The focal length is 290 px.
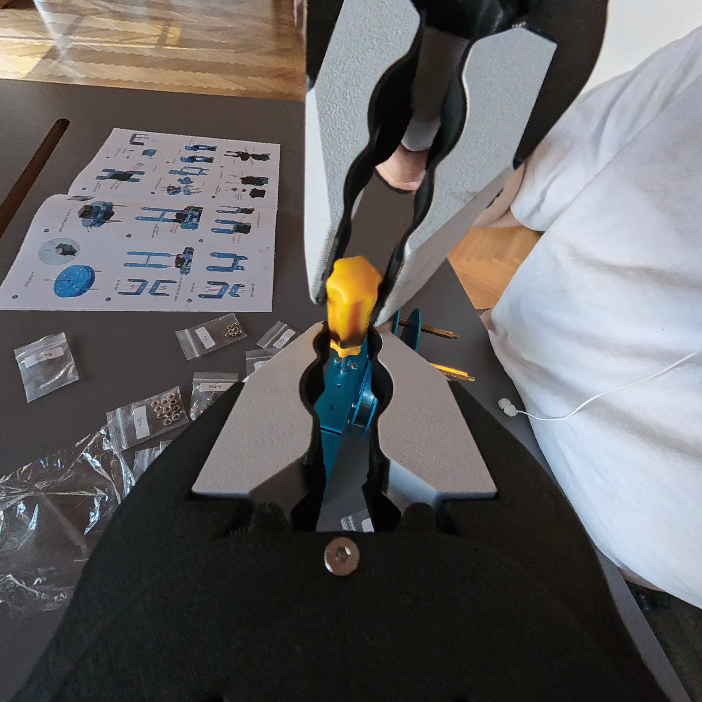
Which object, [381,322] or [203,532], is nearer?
[203,532]

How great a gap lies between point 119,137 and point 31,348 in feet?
1.431

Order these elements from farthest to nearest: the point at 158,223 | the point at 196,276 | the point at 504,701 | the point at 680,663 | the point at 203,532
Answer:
the point at 680,663 > the point at 158,223 > the point at 196,276 > the point at 203,532 > the point at 504,701

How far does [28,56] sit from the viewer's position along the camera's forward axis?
304.5 cm

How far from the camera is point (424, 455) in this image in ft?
0.234

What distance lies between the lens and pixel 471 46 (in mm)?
89

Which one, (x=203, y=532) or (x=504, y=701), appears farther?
(x=203, y=532)

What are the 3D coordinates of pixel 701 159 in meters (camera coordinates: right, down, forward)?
(0.233, -0.127, 0.196)

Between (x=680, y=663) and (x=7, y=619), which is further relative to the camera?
(x=680, y=663)

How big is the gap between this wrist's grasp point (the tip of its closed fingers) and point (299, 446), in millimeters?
89

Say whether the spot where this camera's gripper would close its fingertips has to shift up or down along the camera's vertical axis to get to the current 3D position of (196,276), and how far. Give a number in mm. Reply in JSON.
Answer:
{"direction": "up", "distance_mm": 78}

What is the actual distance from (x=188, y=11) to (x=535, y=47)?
727.6 centimetres

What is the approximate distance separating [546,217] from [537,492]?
38.3 cm

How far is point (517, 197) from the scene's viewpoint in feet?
1.166

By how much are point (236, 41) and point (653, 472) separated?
614.0 cm

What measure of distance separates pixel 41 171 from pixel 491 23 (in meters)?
0.625

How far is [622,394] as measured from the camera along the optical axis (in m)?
0.229

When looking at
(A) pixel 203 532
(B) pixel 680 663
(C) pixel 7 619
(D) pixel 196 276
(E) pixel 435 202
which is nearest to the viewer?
(A) pixel 203 532

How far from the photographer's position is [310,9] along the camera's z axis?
0.287 ft

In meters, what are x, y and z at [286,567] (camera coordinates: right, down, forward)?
(-0.011, 0.036, 0.049)

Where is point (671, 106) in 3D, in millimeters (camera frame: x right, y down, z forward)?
(244, -187, 225)

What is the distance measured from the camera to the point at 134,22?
13.197 feet

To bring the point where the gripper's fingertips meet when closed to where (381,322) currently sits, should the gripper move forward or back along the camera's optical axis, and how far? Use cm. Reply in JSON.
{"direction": "back", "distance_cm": 4.8}

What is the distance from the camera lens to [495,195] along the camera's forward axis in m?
0.093

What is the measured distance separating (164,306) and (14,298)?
0.148 meters

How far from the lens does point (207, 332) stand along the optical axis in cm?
32.3

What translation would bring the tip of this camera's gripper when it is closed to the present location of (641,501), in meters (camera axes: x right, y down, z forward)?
(0.213, 0.124, 0.063)
